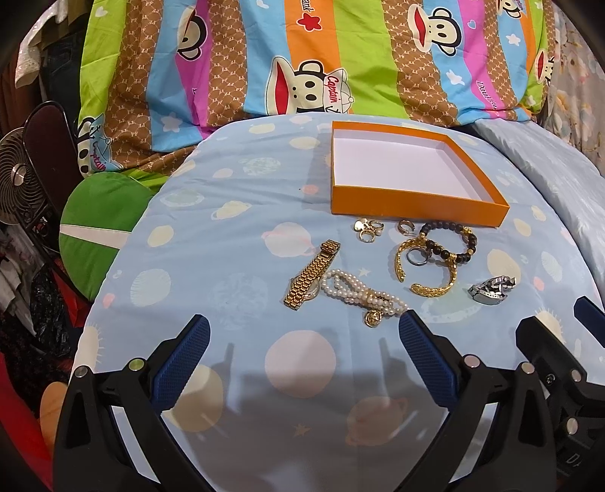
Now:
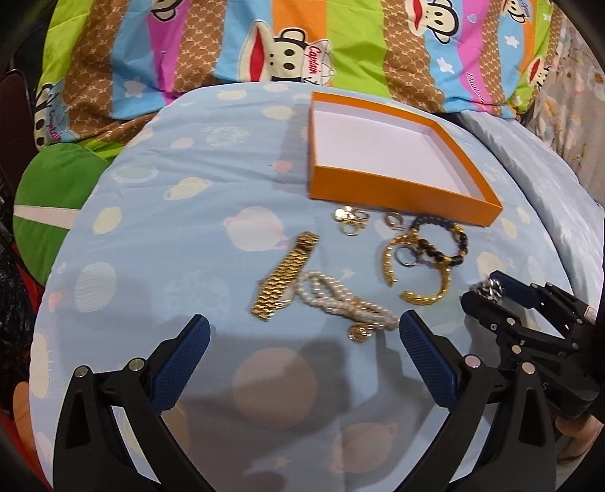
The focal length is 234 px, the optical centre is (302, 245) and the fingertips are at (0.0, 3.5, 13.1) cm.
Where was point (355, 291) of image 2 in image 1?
[369, 285]
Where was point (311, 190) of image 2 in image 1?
[332, 207]
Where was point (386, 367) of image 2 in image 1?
[396, 348]
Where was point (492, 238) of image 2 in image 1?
[503, 237]
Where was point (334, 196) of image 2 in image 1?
[352, 210]
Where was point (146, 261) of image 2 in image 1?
[197, 267]
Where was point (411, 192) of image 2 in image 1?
[421, 201]
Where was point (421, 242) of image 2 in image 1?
[428, 243]
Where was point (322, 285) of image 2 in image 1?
[342, 281]
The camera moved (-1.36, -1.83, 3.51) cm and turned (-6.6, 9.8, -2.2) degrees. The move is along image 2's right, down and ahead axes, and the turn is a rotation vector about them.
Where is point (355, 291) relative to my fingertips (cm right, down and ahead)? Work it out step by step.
Same point in image 1: (369, 285)
Lens distortion: small
Corrected for the turn = (369, 285) rotated by (6.6, -9.8, 2.2) degrees = (326, 258)
Parallax in y = 258 − 291 = -33 px
Pixels from centre = 258 − 245 = 13 px
Depth = (focal length × move down − pixels from centre × move ahead) ÷ parallax = (234 × (-1.83) − 13 × 3.51) ÷ (-33) = (-428.22 − 45.63) ÷ (-33) = -473.85 ÷ (-33) = 14.4 cm
Right of the camera ≈ 3.4 cm
Down from the camera ≈ 2.9 cm
Offset = (right, down, depth) − fingertips = (3.4, 2.9, 14.4) − (0.0, 3.5, 13.1) = (3.4, -0.6, 1.3) cm
If I closed now, would that point be between the fingertips? maybe
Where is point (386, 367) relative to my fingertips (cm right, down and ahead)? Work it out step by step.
Same point in image 1: (396, 348)
Lens distortion: too large to triangulate
Estimated depth ≈ 12.1 cm
Right of the camera ≈ 5.1 cm
Down from the camera ≈ 7.4 cm
Offset = (right, down, depth) − fingertips = (5.1, 7.4, 12.1) − (0.0, 3.5, 13.1) = (5.1, 3.9, -1.0) cm
If I closed now, would that point be between the fingertips? no
